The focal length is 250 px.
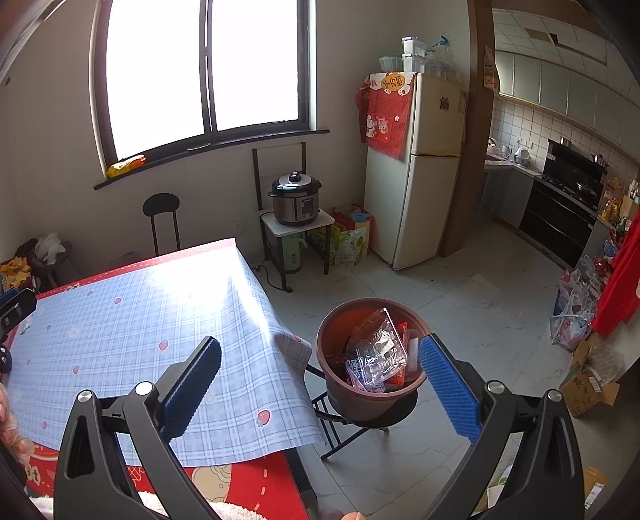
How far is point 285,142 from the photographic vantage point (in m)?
1.449

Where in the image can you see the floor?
(523, 363)

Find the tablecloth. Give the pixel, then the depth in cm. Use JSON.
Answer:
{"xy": [140, 332], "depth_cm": 45.5}

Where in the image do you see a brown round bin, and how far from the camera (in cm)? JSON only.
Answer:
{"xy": [340, 384], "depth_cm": 41.4}

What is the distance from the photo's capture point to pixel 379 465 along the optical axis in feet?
2.469

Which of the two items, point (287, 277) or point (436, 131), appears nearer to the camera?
point (436, 131)

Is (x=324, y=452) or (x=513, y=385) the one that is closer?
(x=324, y=452)

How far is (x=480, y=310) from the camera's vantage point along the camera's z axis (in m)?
1.421

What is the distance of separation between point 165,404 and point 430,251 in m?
1.977

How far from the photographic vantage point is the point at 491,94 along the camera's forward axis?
3.667ft

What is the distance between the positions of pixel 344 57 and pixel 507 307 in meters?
2.132

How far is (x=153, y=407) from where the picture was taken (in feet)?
0.194

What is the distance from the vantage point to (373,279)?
169.1cm

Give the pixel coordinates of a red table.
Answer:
[248,488]

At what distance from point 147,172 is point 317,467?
68.36 inches

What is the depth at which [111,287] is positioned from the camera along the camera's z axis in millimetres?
571

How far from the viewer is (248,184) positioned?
149.9 centimetres

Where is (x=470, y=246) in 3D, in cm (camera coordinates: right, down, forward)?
(146.6, -19.2, 205.2)

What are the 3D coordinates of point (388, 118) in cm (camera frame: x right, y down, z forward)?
(43.0, -91.4, 128.7)

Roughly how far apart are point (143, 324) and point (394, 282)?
1.532m

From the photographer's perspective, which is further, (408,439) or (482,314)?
(482,314)
